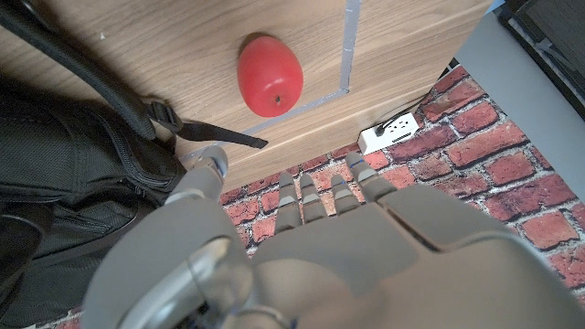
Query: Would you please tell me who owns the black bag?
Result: Sorry, the photo can't tell me that.
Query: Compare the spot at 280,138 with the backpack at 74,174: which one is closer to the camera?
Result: The backpack at 74,174, I think.
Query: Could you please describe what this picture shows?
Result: A grey robotic hand reaches toward a wooden surface holding a red, apple-like object and a black bag, with a white power strip and a red brick-patterned surface nearby.
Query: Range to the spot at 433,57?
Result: It's about 36.0 centimetres away.
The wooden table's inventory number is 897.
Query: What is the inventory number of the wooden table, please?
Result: It is 897.
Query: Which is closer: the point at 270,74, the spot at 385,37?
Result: the point at 270,74
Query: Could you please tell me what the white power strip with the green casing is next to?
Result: Its casing is white, not green; it's beside the brick pattern.
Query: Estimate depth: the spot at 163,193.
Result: The spot at 163,193 sits about 31.2 centimetres away.
